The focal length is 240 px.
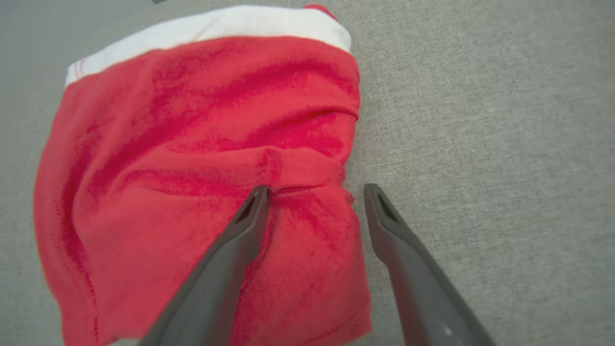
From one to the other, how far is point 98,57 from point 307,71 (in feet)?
0.388

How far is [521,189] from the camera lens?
0.347 feet

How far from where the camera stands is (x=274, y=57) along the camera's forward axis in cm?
10.6

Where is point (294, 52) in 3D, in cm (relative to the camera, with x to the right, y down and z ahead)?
(-0.5, -5.3, 10.4)

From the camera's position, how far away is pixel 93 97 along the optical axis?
0.115 meters

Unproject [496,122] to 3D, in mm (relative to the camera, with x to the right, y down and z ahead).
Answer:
(96, -25, 116)

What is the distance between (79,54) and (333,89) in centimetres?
27.1

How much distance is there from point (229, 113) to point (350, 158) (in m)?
0.064

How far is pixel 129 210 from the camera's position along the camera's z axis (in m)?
0.105

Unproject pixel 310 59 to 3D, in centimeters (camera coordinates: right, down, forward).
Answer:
(0.2, -5.0, 10.5)

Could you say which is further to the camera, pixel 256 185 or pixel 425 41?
pixel 425 41

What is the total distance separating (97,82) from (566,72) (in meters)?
0.245

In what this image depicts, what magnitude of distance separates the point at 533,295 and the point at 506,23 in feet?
0.478

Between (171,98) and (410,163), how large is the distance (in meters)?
0.119

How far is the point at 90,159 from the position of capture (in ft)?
0.375

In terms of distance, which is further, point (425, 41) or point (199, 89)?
point (425, 41)

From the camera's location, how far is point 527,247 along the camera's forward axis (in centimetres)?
9.9

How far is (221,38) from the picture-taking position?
0.353 feet

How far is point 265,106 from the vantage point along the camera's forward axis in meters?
0.109

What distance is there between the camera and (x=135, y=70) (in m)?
0.112
